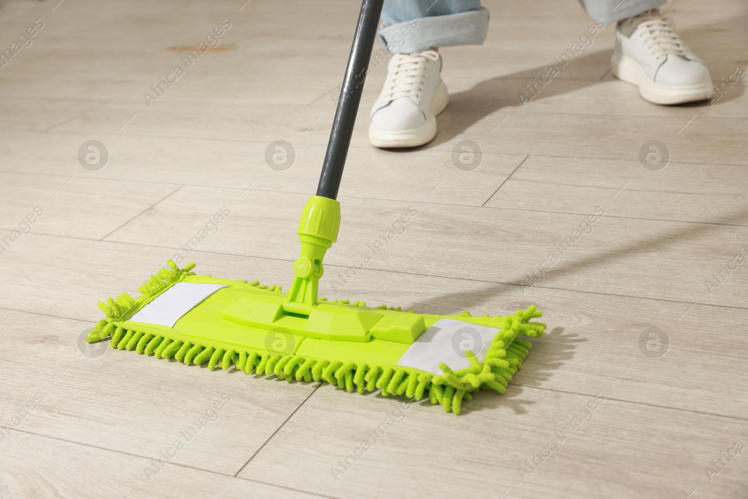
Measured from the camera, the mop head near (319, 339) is 1.05 metres away.
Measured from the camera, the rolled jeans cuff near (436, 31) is 1.63 metres away.
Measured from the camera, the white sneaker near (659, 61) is 1.57 metres away.
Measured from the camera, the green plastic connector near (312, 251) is 1.07 metres away.
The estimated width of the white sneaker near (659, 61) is 0.09 metres.
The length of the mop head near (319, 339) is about 0.41 metres.
